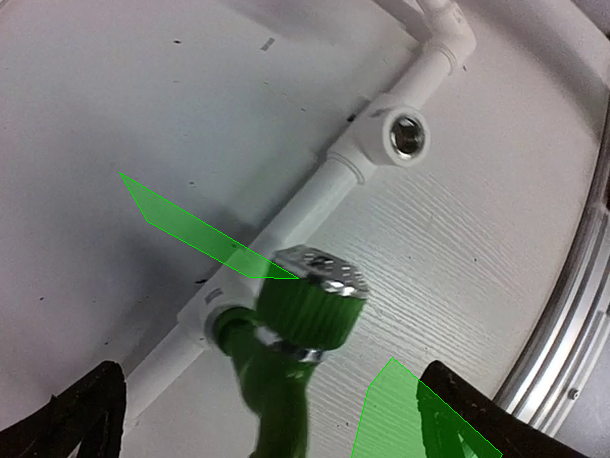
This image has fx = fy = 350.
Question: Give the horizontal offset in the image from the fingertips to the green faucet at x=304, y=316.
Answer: Right: 0.9 centimetres

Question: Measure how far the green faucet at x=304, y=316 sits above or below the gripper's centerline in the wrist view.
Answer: Up: 0.8 centimetres

